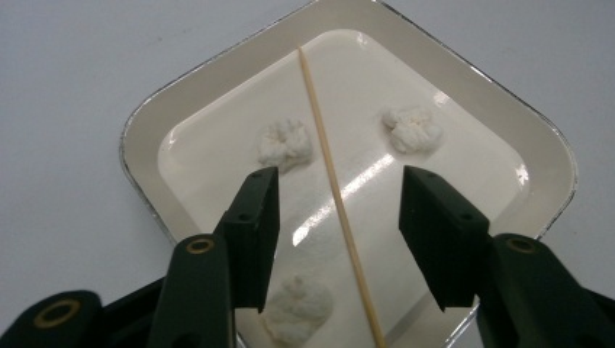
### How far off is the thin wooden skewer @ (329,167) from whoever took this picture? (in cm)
roughly 14.3 centimeters

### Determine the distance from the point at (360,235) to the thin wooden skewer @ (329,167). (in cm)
roughly 3.3 centimeters

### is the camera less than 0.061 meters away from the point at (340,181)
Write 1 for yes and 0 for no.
0

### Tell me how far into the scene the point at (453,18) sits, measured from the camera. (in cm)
roughly 18.9 centimeters

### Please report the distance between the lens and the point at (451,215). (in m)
roughly 0.070 meters

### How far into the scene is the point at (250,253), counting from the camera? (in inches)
roughly 2.7 inches

